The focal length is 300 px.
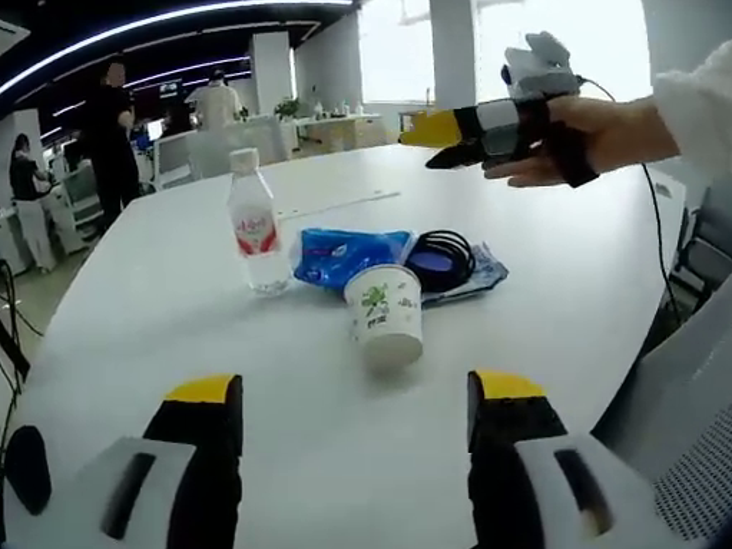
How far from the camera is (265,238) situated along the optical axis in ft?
1.04

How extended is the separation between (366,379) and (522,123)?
0.25 meters

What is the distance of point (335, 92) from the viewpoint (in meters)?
4.92

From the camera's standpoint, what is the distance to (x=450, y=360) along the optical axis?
0.27 metres

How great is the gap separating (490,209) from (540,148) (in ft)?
1.13

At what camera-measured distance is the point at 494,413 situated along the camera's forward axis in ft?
0.26

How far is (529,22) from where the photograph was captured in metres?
1.60

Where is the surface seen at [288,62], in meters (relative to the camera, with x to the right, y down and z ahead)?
(-1.543, -4.222, 4.840)

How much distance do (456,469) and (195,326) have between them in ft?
1.00

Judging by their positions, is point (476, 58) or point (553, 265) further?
point (476, 58)

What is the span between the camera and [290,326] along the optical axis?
316mm

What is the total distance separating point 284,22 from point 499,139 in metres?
6.14

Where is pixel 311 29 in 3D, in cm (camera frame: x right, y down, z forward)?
(-109.0, -498.4, 462.8)

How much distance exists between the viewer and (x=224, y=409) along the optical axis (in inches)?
3.20

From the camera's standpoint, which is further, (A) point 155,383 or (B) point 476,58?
(B) point 476,58

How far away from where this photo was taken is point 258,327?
0.31 metres

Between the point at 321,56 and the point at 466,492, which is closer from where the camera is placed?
the point at 466,492

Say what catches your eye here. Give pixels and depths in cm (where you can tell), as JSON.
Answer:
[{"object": "dark coiled cable", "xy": [443, 255]}, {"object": "blue packet", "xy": [347, 250], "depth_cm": 35.1}, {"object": "white worktop", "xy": [576, 274], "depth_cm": 35.6}, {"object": "paper cup", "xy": [387, 313], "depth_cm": 24.4}, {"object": "water bottle", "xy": [257, 235]}]
